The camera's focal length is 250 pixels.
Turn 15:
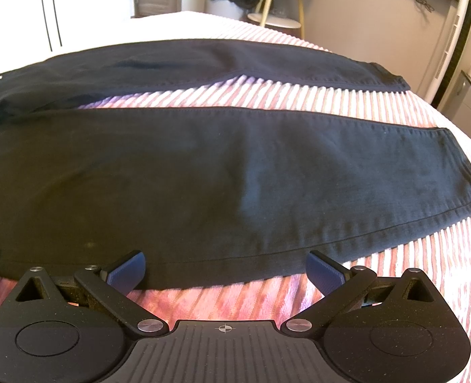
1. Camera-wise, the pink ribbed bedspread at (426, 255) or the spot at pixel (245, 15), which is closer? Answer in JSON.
{"answer": "pink ribbed bedspread at (426, 255)"}
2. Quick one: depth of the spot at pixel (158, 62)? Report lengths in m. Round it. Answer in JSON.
{"answer_m": 0.37}
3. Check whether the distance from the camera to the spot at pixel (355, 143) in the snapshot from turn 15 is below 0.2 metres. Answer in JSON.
{"answer": false}
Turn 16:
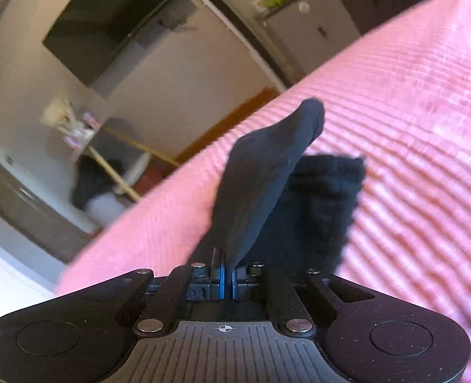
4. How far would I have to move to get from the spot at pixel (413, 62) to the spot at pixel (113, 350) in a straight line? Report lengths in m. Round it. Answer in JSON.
{"answer_m": 0.39}
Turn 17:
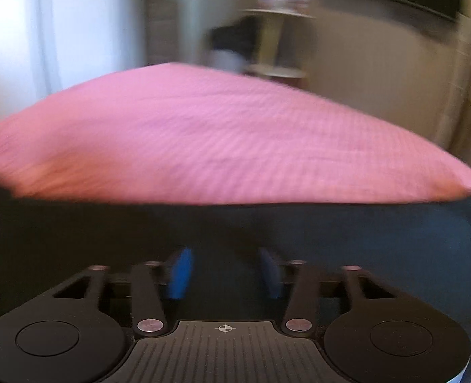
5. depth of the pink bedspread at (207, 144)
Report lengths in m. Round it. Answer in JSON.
{"answer_m": 0.28}
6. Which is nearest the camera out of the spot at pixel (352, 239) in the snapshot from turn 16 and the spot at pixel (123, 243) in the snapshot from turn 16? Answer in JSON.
{"answer": "spot at pixel (352, 239) in the snapshot from turn 16"}
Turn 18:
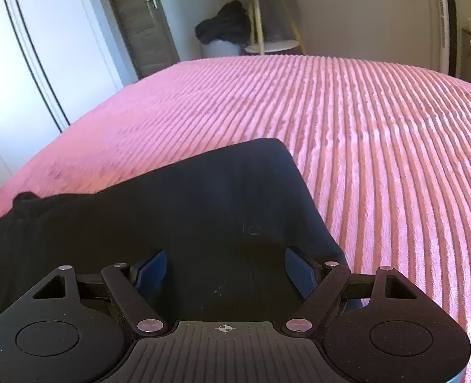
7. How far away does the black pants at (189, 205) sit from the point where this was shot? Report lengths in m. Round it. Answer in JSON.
{"answer_m": 0.18}
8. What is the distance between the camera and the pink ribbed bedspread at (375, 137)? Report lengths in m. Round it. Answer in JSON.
{"answer_m": 0.23}
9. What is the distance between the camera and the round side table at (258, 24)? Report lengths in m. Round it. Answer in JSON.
{"answer_m": 1.30}
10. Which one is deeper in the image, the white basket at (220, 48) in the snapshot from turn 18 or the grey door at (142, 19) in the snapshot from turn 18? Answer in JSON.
{"answer": "grey door"}
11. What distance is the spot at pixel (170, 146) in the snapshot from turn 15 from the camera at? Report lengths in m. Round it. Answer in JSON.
{"answer_m": 0.26}
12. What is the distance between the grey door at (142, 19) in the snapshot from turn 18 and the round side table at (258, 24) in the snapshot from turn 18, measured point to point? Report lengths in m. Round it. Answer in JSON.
{"answer_m": 1.80}
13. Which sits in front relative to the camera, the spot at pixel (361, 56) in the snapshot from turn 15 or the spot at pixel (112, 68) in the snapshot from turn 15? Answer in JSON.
{"answer": "spot at pixel (112, 68) in the snapshot from turn 15"}
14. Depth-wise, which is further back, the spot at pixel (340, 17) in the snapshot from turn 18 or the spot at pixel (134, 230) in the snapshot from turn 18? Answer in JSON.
{"answer": "spot at pixel (340, 17) in the snapshot from turn 18"}
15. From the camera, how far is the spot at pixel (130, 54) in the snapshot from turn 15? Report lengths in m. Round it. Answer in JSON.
{"answer_m": 0.40}
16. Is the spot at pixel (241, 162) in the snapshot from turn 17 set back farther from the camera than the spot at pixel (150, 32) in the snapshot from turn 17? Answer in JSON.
{"answer": false}
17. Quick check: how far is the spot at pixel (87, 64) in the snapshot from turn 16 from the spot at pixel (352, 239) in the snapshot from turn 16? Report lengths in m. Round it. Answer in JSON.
{"answer_m": 1.83}
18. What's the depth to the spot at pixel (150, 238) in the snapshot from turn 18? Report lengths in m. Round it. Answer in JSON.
{"answer_m": 0.16}
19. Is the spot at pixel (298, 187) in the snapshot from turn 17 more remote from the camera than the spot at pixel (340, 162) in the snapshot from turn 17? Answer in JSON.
{"answer": false}
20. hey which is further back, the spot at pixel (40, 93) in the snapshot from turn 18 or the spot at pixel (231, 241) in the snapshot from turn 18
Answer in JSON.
{"answer": "spot at pixel (40, 93) in the snapshot from turn 18"}
